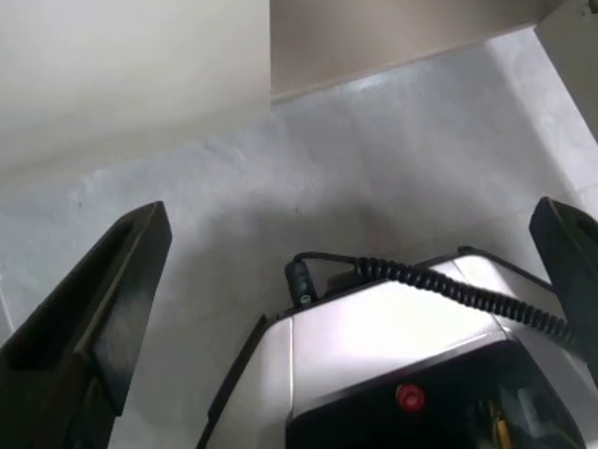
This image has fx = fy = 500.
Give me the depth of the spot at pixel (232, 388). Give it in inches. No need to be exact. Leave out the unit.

19

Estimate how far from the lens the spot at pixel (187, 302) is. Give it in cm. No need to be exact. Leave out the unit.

71

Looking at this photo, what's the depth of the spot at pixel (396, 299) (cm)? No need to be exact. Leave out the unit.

48

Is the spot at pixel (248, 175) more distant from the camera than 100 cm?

no

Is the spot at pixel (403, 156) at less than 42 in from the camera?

yes

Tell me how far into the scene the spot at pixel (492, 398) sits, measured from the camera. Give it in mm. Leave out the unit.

490

